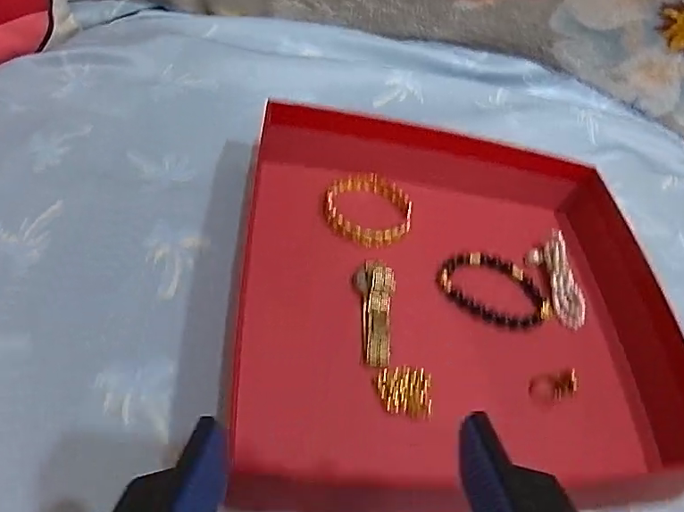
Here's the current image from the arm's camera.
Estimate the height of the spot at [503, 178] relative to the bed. 0.9 inches.
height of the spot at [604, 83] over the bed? 2.5 inches.
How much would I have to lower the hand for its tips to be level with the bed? 4.0 inches.
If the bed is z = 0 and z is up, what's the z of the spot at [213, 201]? 0.0 inches.
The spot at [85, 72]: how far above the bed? 0.7 inches.
